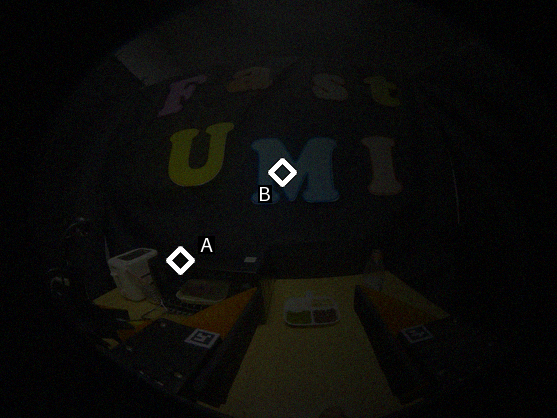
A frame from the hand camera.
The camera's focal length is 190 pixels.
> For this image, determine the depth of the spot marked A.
45.3 cm
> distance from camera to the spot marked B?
65.9 cm
